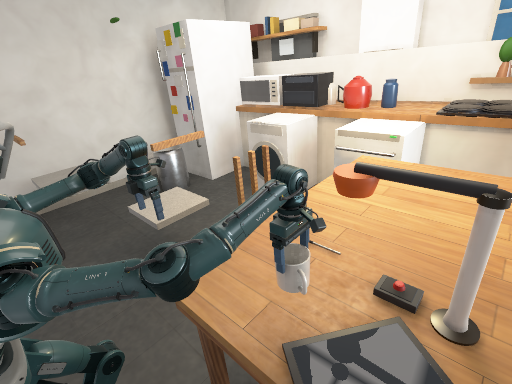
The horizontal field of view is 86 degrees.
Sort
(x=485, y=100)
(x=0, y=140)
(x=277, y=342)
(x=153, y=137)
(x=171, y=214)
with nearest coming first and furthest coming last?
(x=277, y=342) < (x=171, y=214) < (x=485, y=100) < (x=0, y=140) < (x=153, y=137)

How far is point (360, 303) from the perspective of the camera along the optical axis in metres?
0.837

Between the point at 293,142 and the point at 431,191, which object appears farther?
the point at 293,142

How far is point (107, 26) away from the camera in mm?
3450

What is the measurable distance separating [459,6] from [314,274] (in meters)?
3.248

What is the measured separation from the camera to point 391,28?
298.8cm

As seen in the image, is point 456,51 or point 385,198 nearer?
point 385,198

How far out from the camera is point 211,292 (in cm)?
93.0

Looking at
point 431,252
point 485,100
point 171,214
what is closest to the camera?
point 431,252

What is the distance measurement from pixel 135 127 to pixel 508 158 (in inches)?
165.38

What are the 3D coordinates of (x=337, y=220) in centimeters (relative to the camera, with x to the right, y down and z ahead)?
(37.6, 13.1, 127.0)

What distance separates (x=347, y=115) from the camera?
2.849m

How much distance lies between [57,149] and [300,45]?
11.262ft

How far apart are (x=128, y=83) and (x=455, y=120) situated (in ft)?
12.535

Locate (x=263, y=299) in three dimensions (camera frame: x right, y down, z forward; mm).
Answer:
(24, 345, 883)

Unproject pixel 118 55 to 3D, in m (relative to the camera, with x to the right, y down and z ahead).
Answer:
(-1.804, -1.791, 3.614)

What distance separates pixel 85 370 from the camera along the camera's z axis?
40.13 inches

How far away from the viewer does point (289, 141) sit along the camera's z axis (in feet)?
9.391

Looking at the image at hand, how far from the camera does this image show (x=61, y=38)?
10.331 ft

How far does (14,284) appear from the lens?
48.6 centimetres

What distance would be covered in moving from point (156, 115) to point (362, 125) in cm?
304.9

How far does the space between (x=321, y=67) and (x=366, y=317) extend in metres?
3.444

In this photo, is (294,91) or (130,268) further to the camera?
(294,91)
